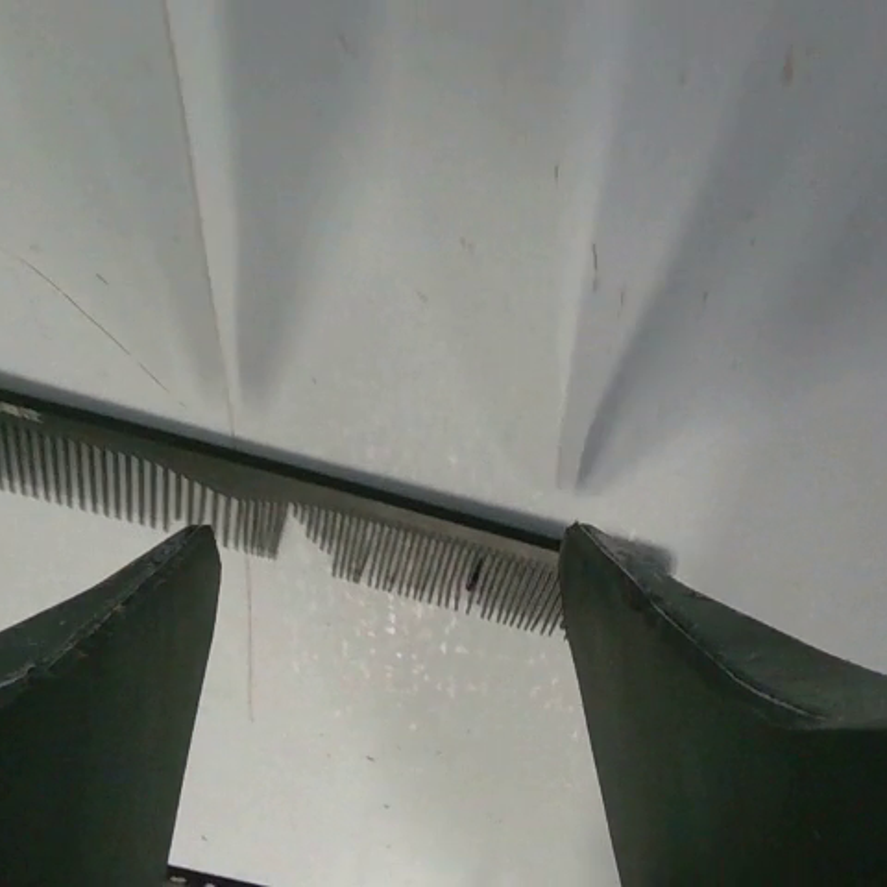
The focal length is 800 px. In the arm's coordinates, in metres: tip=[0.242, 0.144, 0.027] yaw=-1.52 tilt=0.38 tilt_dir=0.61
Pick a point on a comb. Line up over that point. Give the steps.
Comb: at (414, 544)
Going straight down, the gripper lands at: (403, 493)
Error right in the image: about 0.002 m
Error up in the image: about -0.013 m
Image right, in the arm's axes = (cos(yaw), sin(yaw)) = (cos(-1.52), sin(-1.52)) = (0.051, -0.999)
Image up, in the arm's axes = (-sin(yaw), cos(yaw)) = (0.999, 0.051)
Move = error right * image right + error up * image up = 0.002 * (0.051, -0.999) + (-0.013) * (0.999, 0.051) = (-0.013, -0.003) m
New position = tip + move = (0.242, 0.144) + (-0.013, -0.003) = (0.229, 0.141) m
Length of the move = sqrt((-0.013)^2 + (-0.003)^2) = 0.013 m
Lined up before the move (within 0.02 m)? 0.013 < 0.02, so yes
